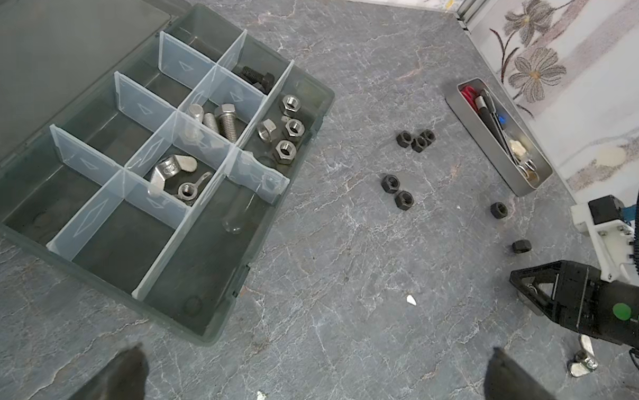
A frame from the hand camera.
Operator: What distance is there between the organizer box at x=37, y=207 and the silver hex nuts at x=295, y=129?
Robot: 26.7 centimetres
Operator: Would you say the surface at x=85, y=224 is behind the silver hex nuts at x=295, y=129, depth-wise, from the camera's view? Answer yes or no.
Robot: no
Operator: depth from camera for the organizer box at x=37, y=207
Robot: 29.7 centimetres
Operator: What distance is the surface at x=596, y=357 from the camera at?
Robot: 49.9 centimetres
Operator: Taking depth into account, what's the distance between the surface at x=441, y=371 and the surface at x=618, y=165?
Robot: 53.6 centimetres
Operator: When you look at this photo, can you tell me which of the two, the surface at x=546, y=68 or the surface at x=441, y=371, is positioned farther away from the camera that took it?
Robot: the surface at x=546, y=68
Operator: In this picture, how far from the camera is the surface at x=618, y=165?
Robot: 64.9 centimetres
